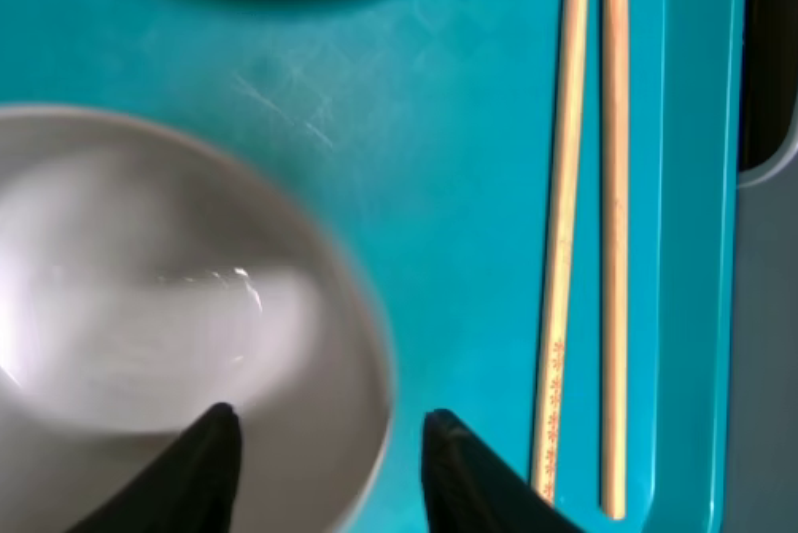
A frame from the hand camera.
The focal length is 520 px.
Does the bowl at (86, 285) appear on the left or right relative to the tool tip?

Should be left.

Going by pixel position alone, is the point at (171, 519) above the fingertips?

No.

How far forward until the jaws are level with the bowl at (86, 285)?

2.3 inches more.

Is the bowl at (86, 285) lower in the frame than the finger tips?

No.

